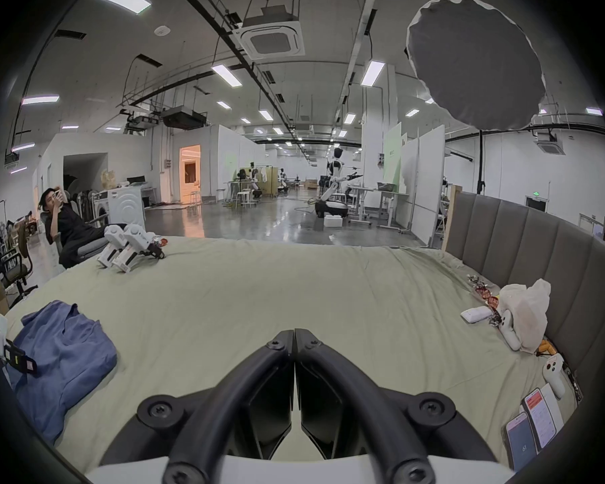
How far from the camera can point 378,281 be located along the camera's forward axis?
0.609 metres

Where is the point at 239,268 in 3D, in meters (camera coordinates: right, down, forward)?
(-0.230, 0.095, 0.666)

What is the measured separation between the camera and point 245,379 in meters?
0.058

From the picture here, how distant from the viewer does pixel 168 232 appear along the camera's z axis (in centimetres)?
306.8

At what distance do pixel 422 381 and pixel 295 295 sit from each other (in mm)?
386

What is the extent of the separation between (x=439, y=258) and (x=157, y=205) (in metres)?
8.039

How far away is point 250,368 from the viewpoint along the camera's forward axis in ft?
0.210

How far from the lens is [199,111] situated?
543.0 centimetres

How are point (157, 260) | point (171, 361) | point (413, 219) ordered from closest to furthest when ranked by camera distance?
point (171, 361), point (157, 260), point (413, 219)

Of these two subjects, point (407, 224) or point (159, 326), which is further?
point (407, 224)

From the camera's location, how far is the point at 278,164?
6.833 metres

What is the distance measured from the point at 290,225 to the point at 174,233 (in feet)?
7.156

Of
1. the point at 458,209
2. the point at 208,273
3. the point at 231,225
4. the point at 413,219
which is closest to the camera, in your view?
the point at 208,273

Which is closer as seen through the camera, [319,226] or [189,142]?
[319,226]

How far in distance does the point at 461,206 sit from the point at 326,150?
21.802 feet

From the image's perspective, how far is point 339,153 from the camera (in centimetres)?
378.7

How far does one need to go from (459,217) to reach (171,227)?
4.417 metres

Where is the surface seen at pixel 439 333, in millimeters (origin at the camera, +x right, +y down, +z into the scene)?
(337, 219, 353)

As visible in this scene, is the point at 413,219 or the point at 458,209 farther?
the point at 413,219

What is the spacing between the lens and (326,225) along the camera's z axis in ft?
11.210

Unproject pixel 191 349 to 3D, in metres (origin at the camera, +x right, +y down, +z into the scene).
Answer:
(-0.221, 0.214, 0.299)

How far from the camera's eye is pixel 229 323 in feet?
1.285

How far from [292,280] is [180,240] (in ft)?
2.453
